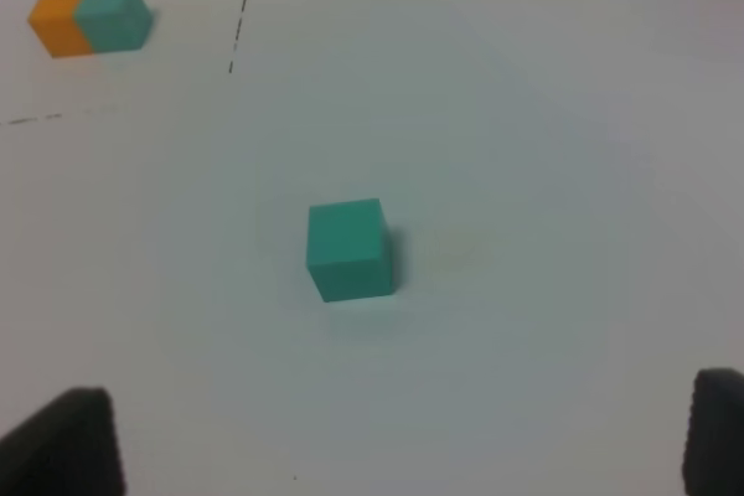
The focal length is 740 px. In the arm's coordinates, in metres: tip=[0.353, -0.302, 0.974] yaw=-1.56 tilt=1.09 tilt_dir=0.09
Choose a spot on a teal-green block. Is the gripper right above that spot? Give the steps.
Teal-green block: pixel (349, 248)
Where the gripper would land: below the image
Offset right in the image ≈ -0.044 m
Offset up in the image ≈ 0.198 m
Image right, in the arm's axes = (cos(yaw), sin(yaw)) = (cos(-1.56), sin(-1.56)) = (0.011, -1.000)
Image up, in the arm's axes = (-sin(yaw), cos(yaw)) = (1.000, 0.011)
Move = offset right × image right + offset up × image up = -0.044 × (0.011, -1.000) + 0.198 × (1.000, 0.011) = (0.198, 0.046) m
New position = tip + move = (0.353, -0.302) + (0.198, 0.046) = (0.551, -0.256) m
Distance to move = √(0.198² + 0.046²) = 0.203 m
Lined up (within 0.02 m)? 0.203 ≥ 0.02, so no
